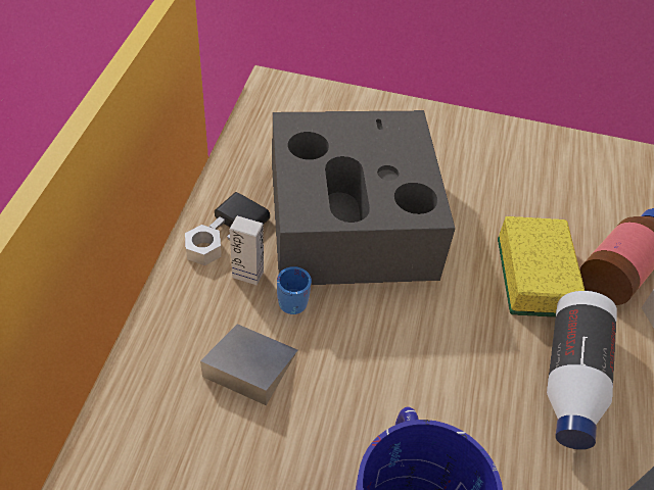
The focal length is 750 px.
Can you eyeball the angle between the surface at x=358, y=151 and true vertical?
90°

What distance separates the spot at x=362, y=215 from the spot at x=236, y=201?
12.8cm

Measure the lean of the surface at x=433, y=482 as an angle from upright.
4°

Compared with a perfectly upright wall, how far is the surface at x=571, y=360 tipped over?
56°

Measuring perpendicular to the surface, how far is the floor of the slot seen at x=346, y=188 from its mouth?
4.9cm

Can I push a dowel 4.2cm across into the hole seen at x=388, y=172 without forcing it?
no

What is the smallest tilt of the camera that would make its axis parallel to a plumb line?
40°

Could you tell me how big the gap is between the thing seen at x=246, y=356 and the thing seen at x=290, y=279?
3.0cm

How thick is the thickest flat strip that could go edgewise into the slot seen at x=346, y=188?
3.5cm

